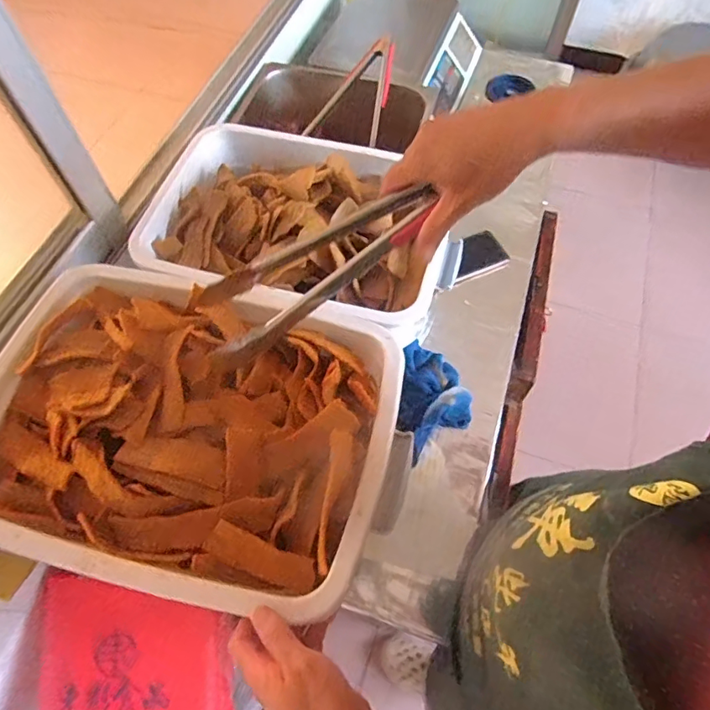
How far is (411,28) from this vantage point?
3.789ft

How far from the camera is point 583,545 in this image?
0.352 m

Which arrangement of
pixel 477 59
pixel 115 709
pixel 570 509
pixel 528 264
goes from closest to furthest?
pixel 570 509, pixel 115 709, pixel 528 264, pixel 477 59

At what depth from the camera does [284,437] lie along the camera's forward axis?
0.480 m

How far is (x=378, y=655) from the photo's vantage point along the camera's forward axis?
4.252 feet

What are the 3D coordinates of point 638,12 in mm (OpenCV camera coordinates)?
(1234, -1493, 2183)

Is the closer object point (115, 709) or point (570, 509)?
point (570, 509)

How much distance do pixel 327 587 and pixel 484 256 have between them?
631mm

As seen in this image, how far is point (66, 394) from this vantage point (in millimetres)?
508

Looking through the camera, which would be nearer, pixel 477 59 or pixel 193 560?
pixel 193 560

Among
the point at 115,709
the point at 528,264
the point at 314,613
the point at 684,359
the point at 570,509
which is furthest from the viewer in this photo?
the point at 684,359

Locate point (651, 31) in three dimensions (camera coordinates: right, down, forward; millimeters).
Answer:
(1312, -1431, 2217)

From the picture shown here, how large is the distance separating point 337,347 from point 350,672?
1.049m

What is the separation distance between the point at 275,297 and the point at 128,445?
0.735ft

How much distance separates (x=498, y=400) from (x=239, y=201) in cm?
46.7

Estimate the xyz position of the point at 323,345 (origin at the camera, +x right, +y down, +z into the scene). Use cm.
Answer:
(-3.4, -1.1, 54.9)

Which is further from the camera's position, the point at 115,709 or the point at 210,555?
the point at 115,709

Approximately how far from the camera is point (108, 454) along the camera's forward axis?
475mm

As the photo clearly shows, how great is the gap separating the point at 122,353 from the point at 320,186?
1.083 feet

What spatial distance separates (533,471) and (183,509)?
123.8 centimetres

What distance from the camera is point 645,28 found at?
7.353ft

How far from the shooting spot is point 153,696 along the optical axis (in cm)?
69.8

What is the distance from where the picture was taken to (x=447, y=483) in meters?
0.702
